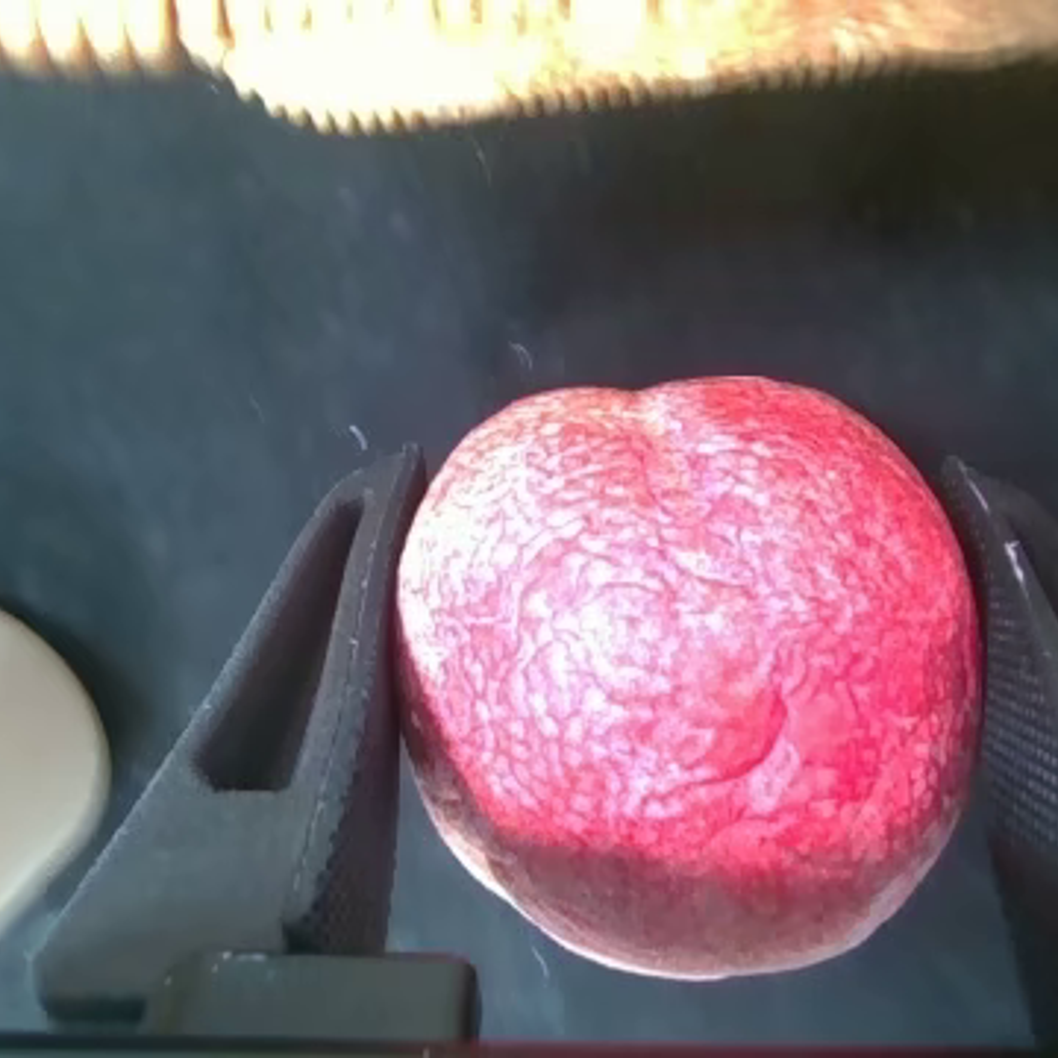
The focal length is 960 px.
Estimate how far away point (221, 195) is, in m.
0.127
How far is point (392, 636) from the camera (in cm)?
10.3
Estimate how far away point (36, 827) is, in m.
0.142
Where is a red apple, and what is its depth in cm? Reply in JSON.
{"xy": [686, 606], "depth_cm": 8.8}
